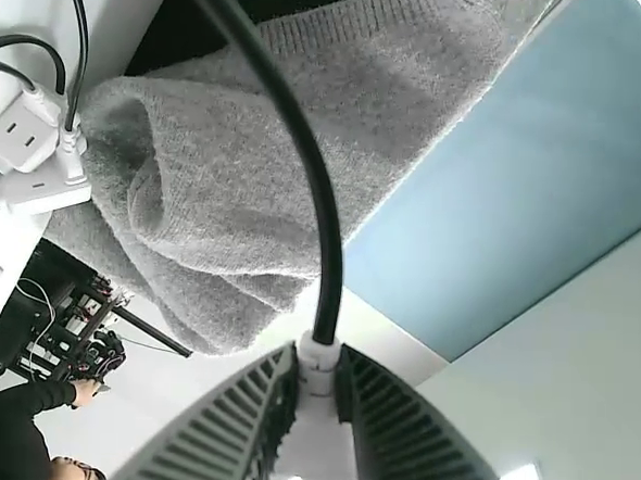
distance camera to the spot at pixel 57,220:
30.2 cm
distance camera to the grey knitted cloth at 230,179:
24.7 cm
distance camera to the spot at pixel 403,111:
26.8 cm
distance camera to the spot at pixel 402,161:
28.7 cm
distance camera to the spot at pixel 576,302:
94.8 cm
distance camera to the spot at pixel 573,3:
72.6 cm
